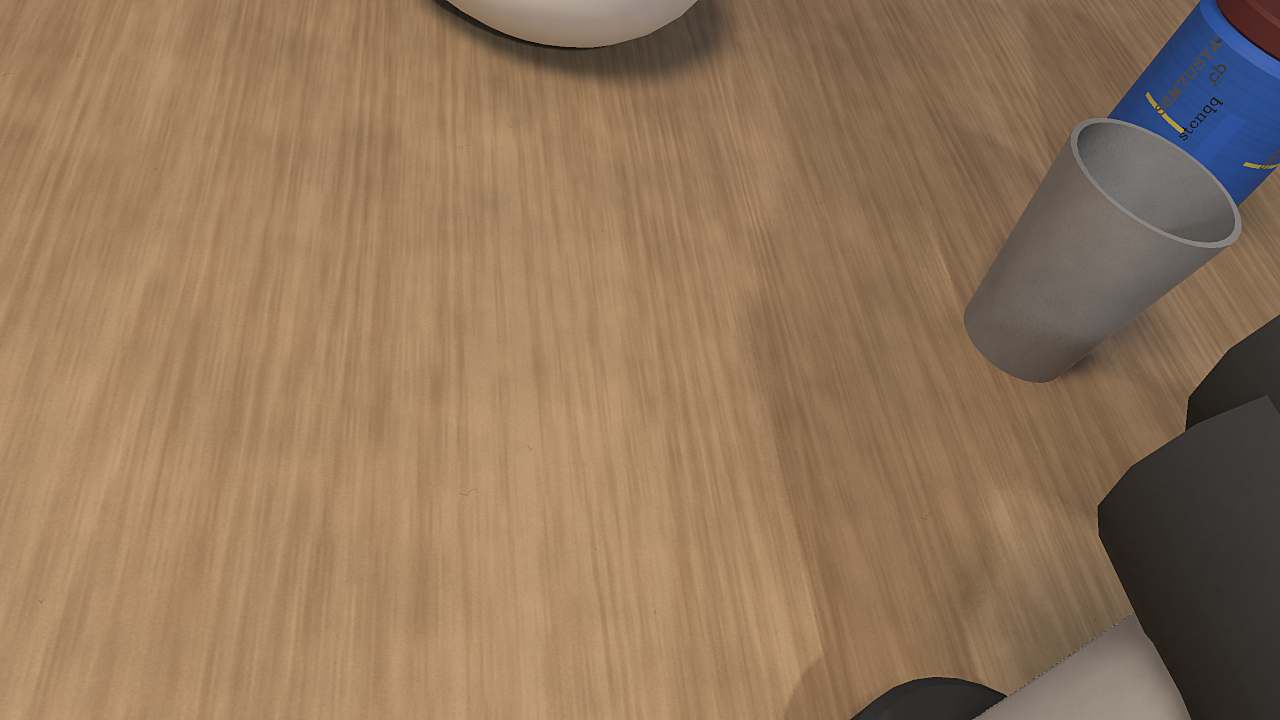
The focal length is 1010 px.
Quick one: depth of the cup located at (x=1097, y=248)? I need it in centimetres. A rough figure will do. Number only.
41
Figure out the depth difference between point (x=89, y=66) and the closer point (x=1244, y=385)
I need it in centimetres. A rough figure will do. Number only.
23
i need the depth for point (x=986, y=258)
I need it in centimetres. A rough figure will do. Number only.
53
